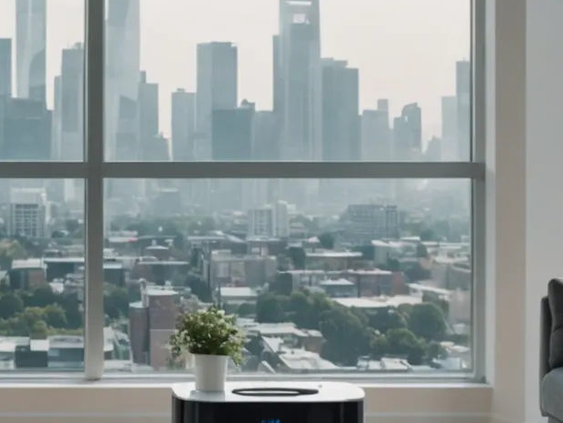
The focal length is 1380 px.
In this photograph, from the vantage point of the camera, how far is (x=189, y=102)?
6291 millimetres

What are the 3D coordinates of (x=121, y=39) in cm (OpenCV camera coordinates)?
(-73, -78, 625)

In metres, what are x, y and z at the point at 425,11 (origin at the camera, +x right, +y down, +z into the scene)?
(0.66, -0.92, 6.38)

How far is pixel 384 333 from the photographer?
6381 mm

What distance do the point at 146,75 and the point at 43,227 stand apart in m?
0.84

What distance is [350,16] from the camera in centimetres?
635

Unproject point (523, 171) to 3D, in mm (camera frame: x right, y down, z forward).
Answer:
(1038, -173, 6022)

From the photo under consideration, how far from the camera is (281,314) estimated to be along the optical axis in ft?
20.8

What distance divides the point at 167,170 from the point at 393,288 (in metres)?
1.17

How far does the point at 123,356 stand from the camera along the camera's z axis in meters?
6.29

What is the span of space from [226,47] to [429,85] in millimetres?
945

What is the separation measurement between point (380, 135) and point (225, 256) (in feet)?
2.96

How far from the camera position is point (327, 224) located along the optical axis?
6364 millimetres

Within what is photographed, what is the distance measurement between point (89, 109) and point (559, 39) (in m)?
2.09

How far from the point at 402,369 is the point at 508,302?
60 cm

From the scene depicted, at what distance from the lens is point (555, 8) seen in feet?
19.8

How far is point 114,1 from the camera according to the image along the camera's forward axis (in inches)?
246

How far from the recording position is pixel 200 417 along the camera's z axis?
3.97 metres
